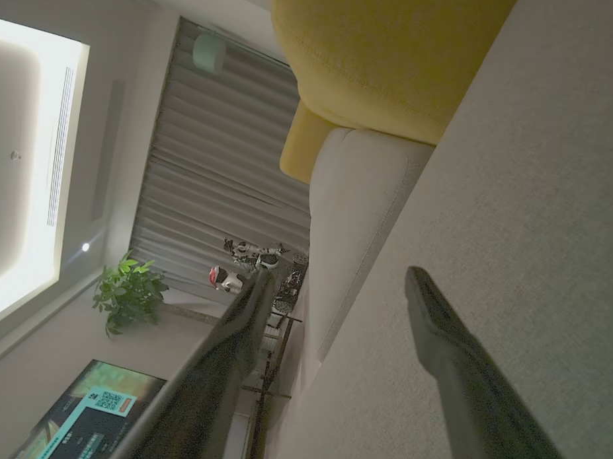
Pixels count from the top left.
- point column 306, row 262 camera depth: 369 centimeters
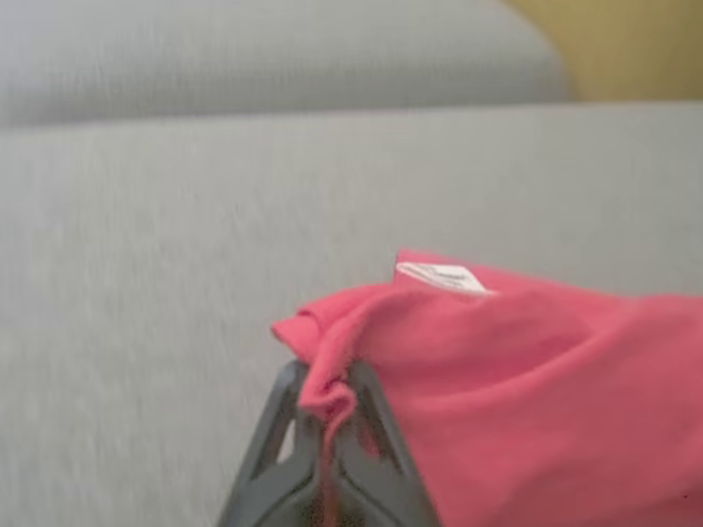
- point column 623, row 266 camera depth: 29 centimeters
